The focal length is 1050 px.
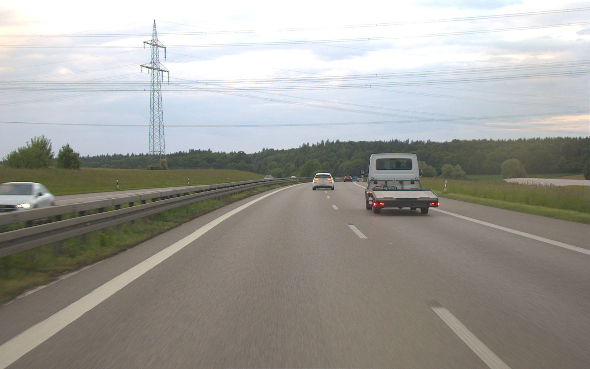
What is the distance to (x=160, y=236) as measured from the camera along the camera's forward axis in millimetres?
23986

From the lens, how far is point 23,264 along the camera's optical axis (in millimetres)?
15107

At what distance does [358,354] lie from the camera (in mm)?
8786

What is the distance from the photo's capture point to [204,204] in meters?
38.0

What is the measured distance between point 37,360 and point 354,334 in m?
3.03

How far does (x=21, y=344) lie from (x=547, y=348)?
181 inches

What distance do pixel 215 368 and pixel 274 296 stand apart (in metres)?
4.66

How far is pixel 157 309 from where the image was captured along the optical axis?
38.2 ft

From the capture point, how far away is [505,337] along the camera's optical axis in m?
9.77

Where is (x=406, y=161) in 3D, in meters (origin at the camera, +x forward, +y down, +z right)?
(38.97, -0.70, 4.20)

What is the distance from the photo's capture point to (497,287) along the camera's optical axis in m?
14.0

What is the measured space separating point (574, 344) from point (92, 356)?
14.0 ft

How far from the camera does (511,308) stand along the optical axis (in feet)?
38.9

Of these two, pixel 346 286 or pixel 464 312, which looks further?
pixel 346 286

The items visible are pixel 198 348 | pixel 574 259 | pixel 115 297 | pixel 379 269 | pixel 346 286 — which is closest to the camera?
pixel 198 348

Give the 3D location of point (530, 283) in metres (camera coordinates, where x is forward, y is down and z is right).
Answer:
(14.53, 1.40, 3.28)

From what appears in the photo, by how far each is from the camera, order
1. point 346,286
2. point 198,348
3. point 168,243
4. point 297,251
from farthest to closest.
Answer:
point 168,243, point 297,251, point 346,286, point 198,348

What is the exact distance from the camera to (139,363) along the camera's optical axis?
27.5ft

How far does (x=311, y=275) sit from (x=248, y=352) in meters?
6.55

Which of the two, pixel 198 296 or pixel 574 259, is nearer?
pixel 198 296

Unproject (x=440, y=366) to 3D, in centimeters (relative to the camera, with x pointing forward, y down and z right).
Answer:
(830, 145, 116)

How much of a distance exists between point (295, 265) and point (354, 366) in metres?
8.72

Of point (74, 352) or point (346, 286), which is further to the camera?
point (346, 286)
